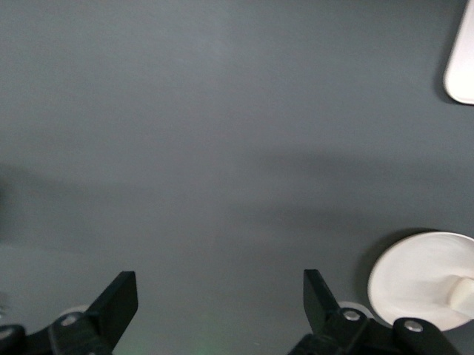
Prompt: Distance and direction, both horizontal and vertical, from the gripper's aim to the tray at (463,63)? In centimeters, please.
Response: 30.9 to the right, then 19.9 up

Prompt: the depth at the tray at (463,63)? In centimeters, please.
Response: 38.1

